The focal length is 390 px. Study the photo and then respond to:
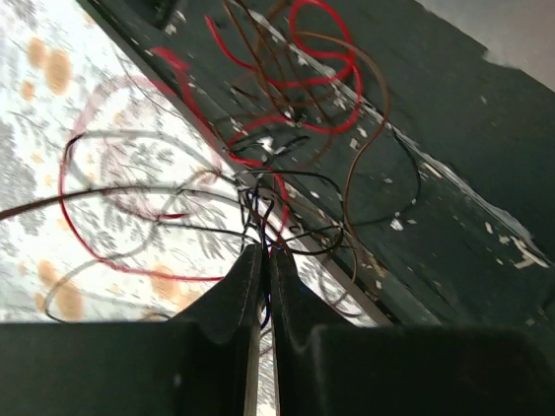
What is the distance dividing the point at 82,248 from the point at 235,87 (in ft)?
0.720

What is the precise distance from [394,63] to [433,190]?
0.071 metres

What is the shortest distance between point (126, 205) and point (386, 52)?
0.233 metres

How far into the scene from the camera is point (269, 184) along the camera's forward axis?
0.257 metres

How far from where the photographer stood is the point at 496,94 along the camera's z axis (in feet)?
0.607

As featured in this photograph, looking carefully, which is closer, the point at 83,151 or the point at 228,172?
the point at 228,172

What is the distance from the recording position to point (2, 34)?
393 mm

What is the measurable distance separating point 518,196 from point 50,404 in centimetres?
20.5

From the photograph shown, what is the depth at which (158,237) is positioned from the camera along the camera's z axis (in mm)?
307

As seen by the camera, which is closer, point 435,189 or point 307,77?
point 435,189

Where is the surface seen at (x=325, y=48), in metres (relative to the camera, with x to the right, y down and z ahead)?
(0.028, -0.093, 0.225)

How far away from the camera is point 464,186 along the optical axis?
197mm

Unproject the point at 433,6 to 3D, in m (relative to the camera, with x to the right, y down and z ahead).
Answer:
(0.078, -0.101, 0.195)

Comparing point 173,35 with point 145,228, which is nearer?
point 173,35

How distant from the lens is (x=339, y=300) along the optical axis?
0.236 m

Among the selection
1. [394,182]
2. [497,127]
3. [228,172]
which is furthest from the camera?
[228,172]

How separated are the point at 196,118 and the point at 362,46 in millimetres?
125

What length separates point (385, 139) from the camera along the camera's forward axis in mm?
214

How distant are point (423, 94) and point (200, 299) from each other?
16.5cm

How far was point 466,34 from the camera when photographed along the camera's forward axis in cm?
18.9

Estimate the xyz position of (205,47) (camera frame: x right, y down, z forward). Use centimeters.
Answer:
(-5.0, -11.2, 27.0)

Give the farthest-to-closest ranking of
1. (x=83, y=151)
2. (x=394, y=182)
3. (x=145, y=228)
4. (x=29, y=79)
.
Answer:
(x=29, y=79) > (x=83, y=151) > (x=145, y=228) > (x=394, y=182)

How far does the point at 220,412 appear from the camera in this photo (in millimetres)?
64
